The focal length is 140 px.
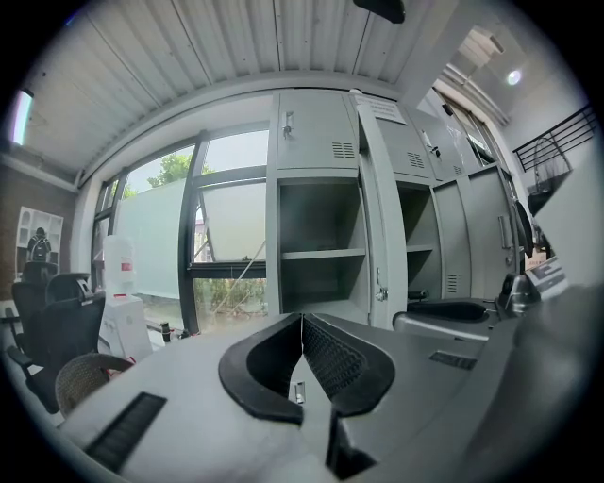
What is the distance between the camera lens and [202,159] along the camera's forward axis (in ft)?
4.005

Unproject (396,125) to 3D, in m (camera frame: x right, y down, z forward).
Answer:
(0.383, -0.473, 0.419)

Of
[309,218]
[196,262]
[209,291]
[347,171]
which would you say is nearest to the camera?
[347,171]

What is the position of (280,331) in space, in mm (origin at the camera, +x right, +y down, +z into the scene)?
(-14, 56, 79)

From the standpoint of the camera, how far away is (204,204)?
1264mm

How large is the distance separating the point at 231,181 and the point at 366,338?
4.793ft

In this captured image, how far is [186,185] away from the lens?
110.0 centimetres

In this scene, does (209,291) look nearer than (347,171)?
No

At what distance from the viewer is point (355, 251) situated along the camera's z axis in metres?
0.378

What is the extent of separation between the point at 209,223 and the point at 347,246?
1.351 metres

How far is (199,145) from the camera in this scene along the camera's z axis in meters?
1.162

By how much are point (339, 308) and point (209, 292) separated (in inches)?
51.56

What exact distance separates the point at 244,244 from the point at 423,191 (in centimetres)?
135.1

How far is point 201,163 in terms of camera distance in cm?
121.5

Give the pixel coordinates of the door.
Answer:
(377, 217)

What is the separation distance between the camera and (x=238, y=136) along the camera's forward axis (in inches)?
51.53

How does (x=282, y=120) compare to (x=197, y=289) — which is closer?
(x=282, y=120)

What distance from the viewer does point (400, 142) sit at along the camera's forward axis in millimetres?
409
